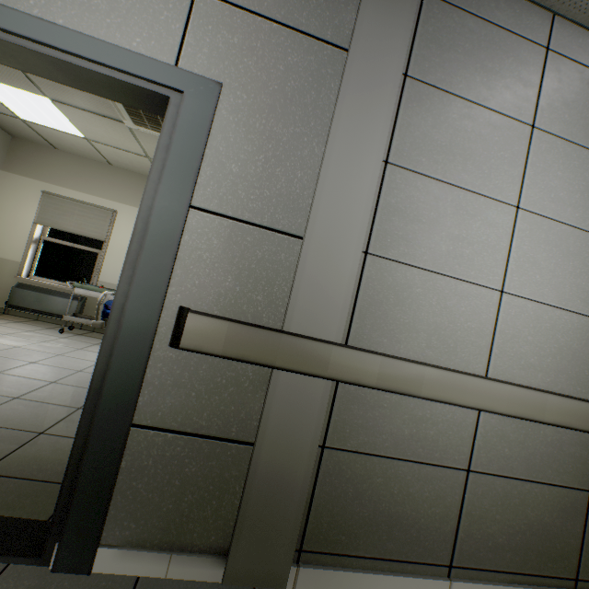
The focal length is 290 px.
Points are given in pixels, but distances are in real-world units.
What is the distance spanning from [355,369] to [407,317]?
0.39 m

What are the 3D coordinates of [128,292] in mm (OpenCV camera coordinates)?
(-725, -10, 1286)

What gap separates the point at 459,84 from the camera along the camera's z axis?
1.61 metres

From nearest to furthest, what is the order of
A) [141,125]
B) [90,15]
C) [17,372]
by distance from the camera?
[90,15] → [17,372] → [141,125]

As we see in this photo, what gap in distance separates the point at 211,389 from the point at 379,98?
165 cm

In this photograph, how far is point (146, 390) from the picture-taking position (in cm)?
130

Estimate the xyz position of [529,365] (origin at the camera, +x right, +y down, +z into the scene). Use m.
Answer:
(1.31, 0.40, 1.64)

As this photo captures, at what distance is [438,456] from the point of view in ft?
5.02

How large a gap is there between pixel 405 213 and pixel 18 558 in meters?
2.28

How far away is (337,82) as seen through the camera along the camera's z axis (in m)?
1.49

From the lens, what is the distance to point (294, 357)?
1366mm

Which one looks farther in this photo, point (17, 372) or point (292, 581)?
point (17, 372)

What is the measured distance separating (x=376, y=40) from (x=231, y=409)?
6.46ft

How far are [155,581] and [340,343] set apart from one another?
50.5 inches

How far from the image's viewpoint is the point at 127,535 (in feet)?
4.17

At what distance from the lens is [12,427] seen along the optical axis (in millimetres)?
2080

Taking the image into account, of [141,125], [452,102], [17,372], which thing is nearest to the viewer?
[452,102]

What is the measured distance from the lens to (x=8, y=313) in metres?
5.52

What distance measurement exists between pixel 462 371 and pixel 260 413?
1.05 m

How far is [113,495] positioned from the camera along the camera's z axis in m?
1.26

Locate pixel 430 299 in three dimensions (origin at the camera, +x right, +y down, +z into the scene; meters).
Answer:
(0.71, 0.03, 1.54)

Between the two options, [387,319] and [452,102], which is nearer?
[387,319]

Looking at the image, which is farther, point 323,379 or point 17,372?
point 17,372
